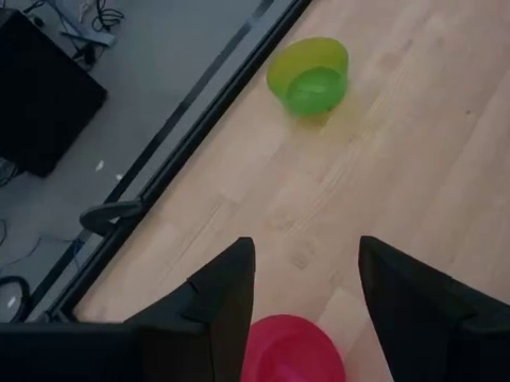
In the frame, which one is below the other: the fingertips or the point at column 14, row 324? In the frame, the point at column 14, row 324 is below the fingertips.
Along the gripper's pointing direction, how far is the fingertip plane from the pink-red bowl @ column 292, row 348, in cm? Estimated 18.9 centimeters.
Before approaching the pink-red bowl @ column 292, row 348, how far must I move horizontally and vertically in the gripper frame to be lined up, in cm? You'd move 0.4 centimeters to the right and 22.2 centimeters down.
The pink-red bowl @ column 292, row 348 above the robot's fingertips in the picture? No.
